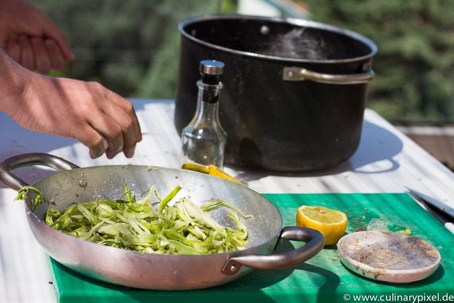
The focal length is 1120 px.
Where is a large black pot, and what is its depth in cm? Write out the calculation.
Position in the image: (280, 88)
Edge pixels: (180, 52), (362, 119)
Size in pixels = sqrt((362 - 180)^2 + (119 - 52)^2) = 194 px
Physical size: about 26.2 cm
Depth = focal length * physical size / size in pixels = 1120 * 26.2 / 194 = 151.3 cm
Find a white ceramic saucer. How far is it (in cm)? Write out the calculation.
Position in the image: (388, 256)
Edge pixels: (337, 247), (439, 263)
Size in pixels = sqrt((439 - 337)^2 + (263 - 247)^2) = 103 px
Physical size: about 11.6 cm
Depth = focal length * physical size / size in pixels = 1120 * 11.6 / 103 = 126.1 cm
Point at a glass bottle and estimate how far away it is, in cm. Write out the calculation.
Position in the image: (206, 121)
Edge pixels: (200, 165), (213, 60)
Size in pixels = sqrt((213 - 200)^2 + (165 - 60)^2) = 106 px
Physical size: about 13.9 cm
Depth = focal length * physical size / size in pixels = 1120 * 13.9 / 106 = 146.9 cm
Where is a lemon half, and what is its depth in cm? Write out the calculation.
Position in the image: (323, 221)
Edge pixels: (297, 211), (344, 231)
Size in pixels = sqrt((344 - 297)^2 + (231 - 211)^2) = 51 px
Physical size: about 6.0 cm
Depth = focal length * physical size / size in pixels = 1120 * 6.0 / 51 = 131.8 cm
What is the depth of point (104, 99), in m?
1.307
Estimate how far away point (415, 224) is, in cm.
140.7
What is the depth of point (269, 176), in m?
1.553
